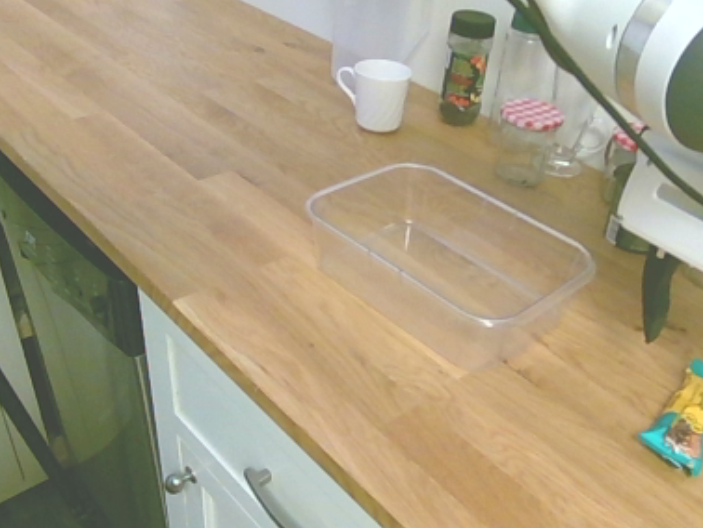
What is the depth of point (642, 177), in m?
0.549
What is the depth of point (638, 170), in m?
0.549
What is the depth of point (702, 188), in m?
0.512
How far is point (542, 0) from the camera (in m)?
0.442
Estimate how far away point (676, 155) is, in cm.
52.2
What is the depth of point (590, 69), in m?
0.435
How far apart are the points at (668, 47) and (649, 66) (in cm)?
1.4
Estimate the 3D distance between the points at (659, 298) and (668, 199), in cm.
8.9
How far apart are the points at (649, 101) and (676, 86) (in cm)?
2.1
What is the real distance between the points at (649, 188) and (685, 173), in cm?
3.4
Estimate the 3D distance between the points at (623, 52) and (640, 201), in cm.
18.5
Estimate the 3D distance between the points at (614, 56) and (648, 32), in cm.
2.8
